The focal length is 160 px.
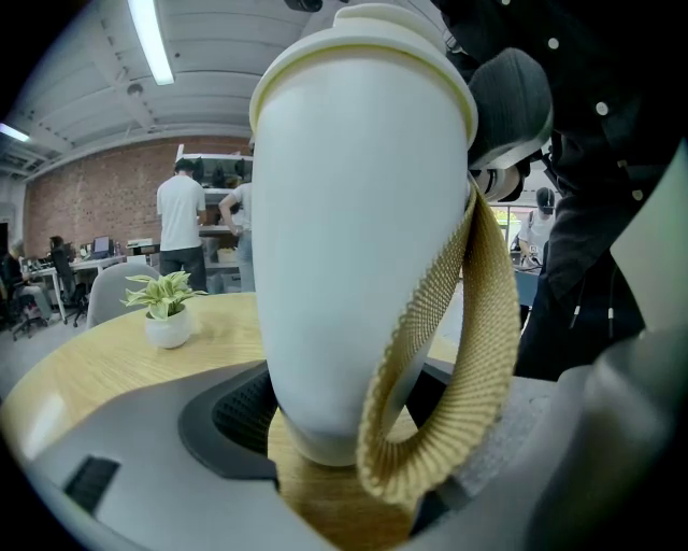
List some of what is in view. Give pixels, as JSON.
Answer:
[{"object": "little potted plant", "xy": [168, 306]}, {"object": "tan woven strap", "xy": [474, 356]}, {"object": "white bottle", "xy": [354, 215]}]

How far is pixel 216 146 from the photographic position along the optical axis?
1.826 meters

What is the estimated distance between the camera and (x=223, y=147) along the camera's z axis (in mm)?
1889

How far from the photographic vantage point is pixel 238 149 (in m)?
2.024

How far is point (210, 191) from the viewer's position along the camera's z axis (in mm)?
1456
